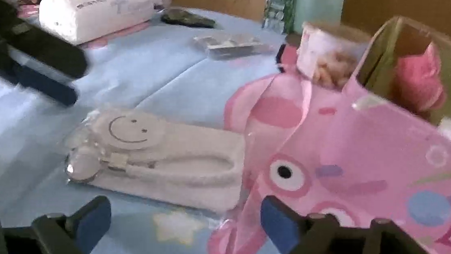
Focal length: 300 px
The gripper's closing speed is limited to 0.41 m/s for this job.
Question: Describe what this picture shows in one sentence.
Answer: Dark gripper parts frame a light blue patterned cloth holding a white item in clear wrapping, a pink bag with cartoon eyes, a tub and a few other small things.

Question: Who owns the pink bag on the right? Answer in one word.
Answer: Unknown

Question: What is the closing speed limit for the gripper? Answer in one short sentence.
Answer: The closing speed limit is 0.41 m/s.

Question: I'm trying to figure out if the white tissue pack at (99, 6) or the object at (395, 161) is closer to the camera. Which?
Answer: the object at (395, 161)

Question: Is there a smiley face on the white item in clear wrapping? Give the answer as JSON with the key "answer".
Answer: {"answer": "yes"}

